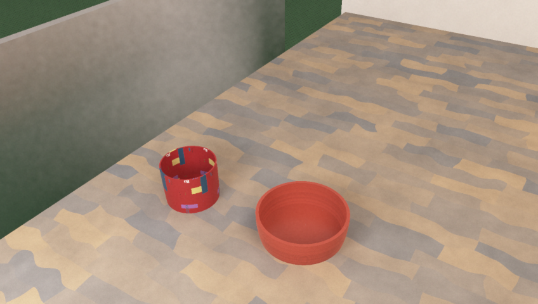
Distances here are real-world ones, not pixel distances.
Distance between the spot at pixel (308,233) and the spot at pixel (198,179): 15.1cm
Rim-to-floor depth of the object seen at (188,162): 4.8cm
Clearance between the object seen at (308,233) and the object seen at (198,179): 6.9cm
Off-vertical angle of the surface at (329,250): 6°
